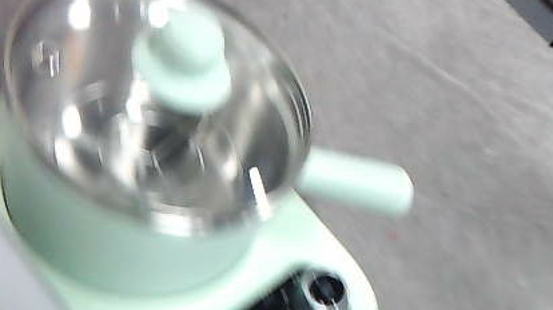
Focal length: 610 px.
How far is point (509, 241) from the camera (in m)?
0.594
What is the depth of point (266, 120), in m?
0.347
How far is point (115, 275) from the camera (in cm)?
32.1
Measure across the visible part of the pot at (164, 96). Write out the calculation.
True size: about 16.9 cm
Edges: (2, 178), (294, 74)
Apparent size = sqrt((294 - 2)^2 + (178 - 74)^2) = 310 px
